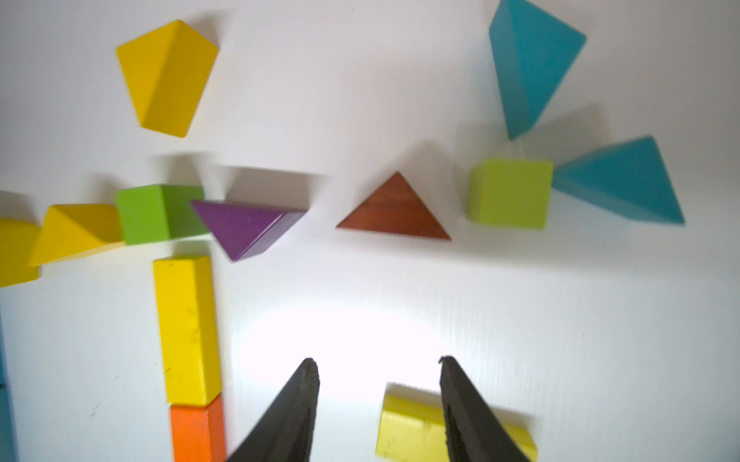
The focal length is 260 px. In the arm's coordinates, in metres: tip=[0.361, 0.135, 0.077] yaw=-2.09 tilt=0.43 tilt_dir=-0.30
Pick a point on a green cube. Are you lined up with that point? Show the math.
Green cube: at (158, 215)
Where the gripper would land: (388, 305)
Offset right in the picture: about -0.132 m
Offset up in the picture: about 0.054 m
Picture right, in the arm's axes = (cos(yaw), sin(yaw)) = (cos(-2.09), sin(-2.09)) = (-0.496, -0.868)
Picture up, in the arm's axes = (-sin(yaw), cos(yaw)) = (0.868, -0.496)
Move = offset right * picture right + offset up * picture up = -0.132 * (-0.496, -0.868) + 0.054 * (0.868, -0.496) = (0.112, 0.088) m
New position = tip + move = (0.361, 0.135) + (0.112, 0.088) = (0.473, 0.223) m
Distance to move = sqrt(0.112^2 + 0.088^2) = 0.142 m
Lined up (within 0.02 m)? 0.142 >= 0.02, so no
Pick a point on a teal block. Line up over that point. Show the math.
Teal block: at (618, 178)
Where the gripper would land: (388, 305)
Offset right in the picture: about 0.111 m
Offset up in the picture: about 0.072 m
Picture right, in the arm's axes = (cos(yaw), sin(yaw)) = (cos(-2.09), sin(-2.09)) = (-0.496, -0.868)
Picture up, in the arm's axes = (-sin(yaw), cos(yaw)) = (0.868, -0.496)
Move = offset right * picture right + offset up * picture up = 0.111 * (-0.496, -0.868) + 0.072 * (0.868, -0.496) = (0.007, -0.132) m
New position = tip + move = (0.361, 0.135) + (0.007, -0.132) = (0.368, 0.003) m
Distance to move = sqrt(0.007^2 + (-0.132)^2) = 0.132 m
Lined up to begin with (within 0.02 m)? 0.132 >= 0.02, so no
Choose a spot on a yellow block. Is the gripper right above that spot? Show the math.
Yellow block: at (183, 283)
Where the gripper would land: (388, 305)
Offset right in the picture: about -0.131 m
Offset up in the picture: about 0.012 m
Picture right, in the arm's axes = (cos(yaw), sin(yaw)) = (cos(-2.09), sin(-2.09)) = (-0.496, -0.868)
Picture up, in the arm's axes = (-sin(yaw), cos(yaw)) = (0.868, -0.496)
Move = offset right * picture right + offset up * picture up = -0.131 * (-0.496, -0.868) + 0.012 * (0.868, -0.496) = (0.075, 0.108) m
New position = tip + move = (0.361, 0.135) + (0.075, 0.108) = (0.436, 0.243) m
Distance to move = sqrt(0.075^2 + 0.108^2) = 0.131 m
Lined up (within 0.02 m)? 0.131 >= 0.02, so no
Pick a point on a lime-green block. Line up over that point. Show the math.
Lime-green block: at (510, 183)
Where the gripper would land: (388, 305)
Offset right in the picture: about 0.061 m
Offset up in the picture: about 0.069 m
Picture right, in the arm's axes = (cos(yaw), sin(yaw)) = (cos(-2.09), sin(-2.09)) = (-0.496, -0.868)
Picture up, in the arm's axes = (-sin(yaw), cos(yaw)) = (0.868, -0.496)
Move = offset right * picture right + offset up * picture up = 0.061 * (-0.496, -0.868) + 0.069 * (0.868, -0.496) = (0.030, -0.087) m
New position = tip + move = (0.361, 0.135) + (0.030, -0.087) = (0.391, 0.048) m
Distance to move = sqrt(0.030^2 + (-0.087)^2) = 0.092 m
Lined up to begin with (within 0.02 m)? 0.092 >= 0.02, so no
